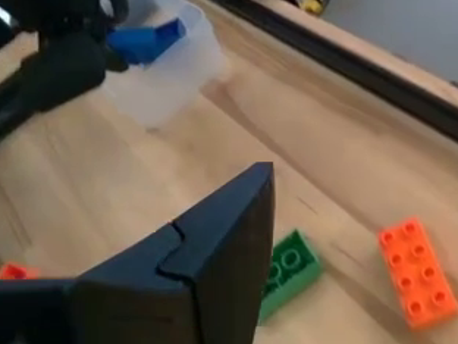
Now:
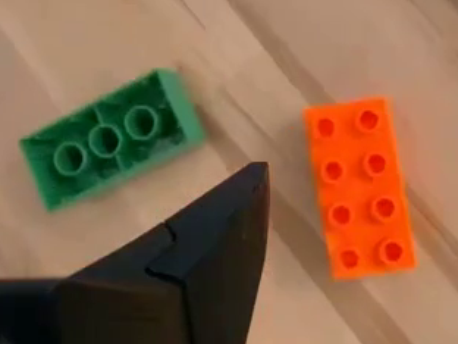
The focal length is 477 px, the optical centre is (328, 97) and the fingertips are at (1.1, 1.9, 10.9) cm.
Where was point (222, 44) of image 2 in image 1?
[327, 220]
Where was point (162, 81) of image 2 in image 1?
[299, 233]
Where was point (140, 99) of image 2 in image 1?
[289, 246]
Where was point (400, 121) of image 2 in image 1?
[427, 229]
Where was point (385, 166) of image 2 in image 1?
[424, 251]
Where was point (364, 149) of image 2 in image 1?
[411, 244]
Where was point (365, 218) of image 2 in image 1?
[419, 281]
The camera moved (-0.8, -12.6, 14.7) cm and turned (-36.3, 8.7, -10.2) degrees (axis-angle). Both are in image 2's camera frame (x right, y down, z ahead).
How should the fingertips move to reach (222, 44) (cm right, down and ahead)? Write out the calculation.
In image 1: (327, 220)
Lens distortion: small
Corrected for the turn = (327, 220) rotated by (36.3, -8.7, 10.2) degrees = (256, -103)
Parallax in y = -103 - 44 = -147 px
Pixels from centre = -103 - 97 = -200 px
Depth = (focal length × move down - pixels from centre × move ahead) / parallax = (477 × (-12.6) - (-200) × 14.7) / (-147) = (-6010.2 - (-2940)) / (-147) = -3070.2 / (-147) = 20.9 cm
Right of the camera = (x - centre x) × depth / focal length = (222 - 328) × 20.9 / 477 = -4.6 cm
Down from the camera = (y - centre y) × depth / focal length = (44 - 97) × 20.9 / 477 = -2.3 cm
Offset = (right, down, depth) - fingertips = (-4.6, -2.3, 20.9) - (1.1, 1.9, 10.9) = (-5.7, -4.2, 10.0) cm
Between the fingers? no
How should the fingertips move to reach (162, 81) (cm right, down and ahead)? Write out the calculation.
In image 1: (299, 233)
Lens distortion: small
Corrected for the turn = (299, 233) rotated by (36.3, -8.7, 10.2) degrees = (224, -95)
Parallax in y = -95 - 81 = -176 px
Pixels from centre = -95 - 97 = -192 px
Depth = (focal length × move down - pixels from centre × move ahead) / parallax = (477 × (-12.6) - (-192) × 14.7) / (-176) = (-6010.2 - (-2822.4)) / (-176) = -3187.8 / (-176) = 18.1 cm
Right of the camera = (x - centre x) × depth / focal length = (162 - 328) × 18.1 / 477 = -6.3 cm
Down from the camera = (y - centre y) × depth / focal length = (81 - 97) × 18.1 / 477 = -0.6 cm
Offset = (right, down, depth) - fingertips = (-6.3, -0.6, 18.1) - (1.1, 1.9, 10.9) = (-7.4, -2.5, 7.2) cm
Between the fingers? no
